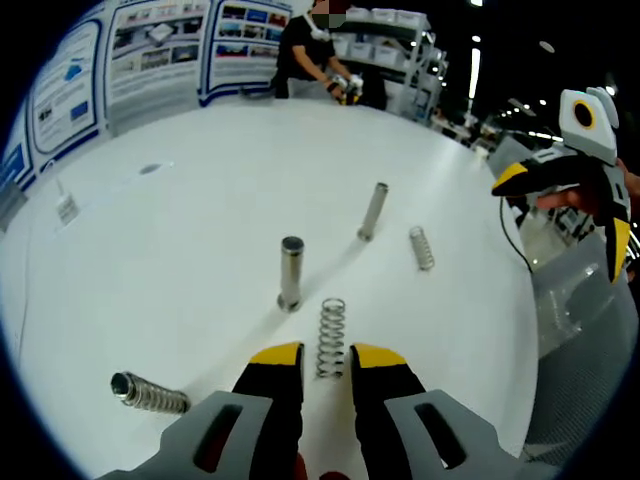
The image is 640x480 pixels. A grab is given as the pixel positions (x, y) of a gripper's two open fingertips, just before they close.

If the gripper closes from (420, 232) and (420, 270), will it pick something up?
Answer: No

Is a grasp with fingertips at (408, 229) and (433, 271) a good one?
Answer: No

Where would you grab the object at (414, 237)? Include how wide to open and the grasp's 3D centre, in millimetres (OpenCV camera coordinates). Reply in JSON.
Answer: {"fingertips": [[406, 246], [433, 249]], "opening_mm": 35, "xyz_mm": [102, 4, 207]}

